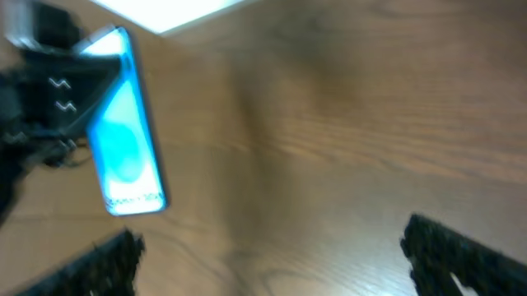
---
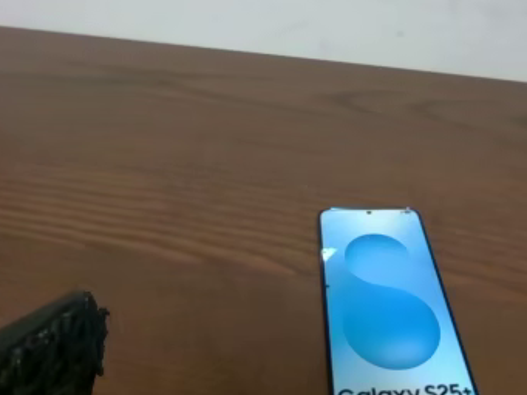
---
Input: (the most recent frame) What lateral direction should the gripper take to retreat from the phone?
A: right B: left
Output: B
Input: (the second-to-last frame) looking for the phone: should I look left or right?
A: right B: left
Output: B
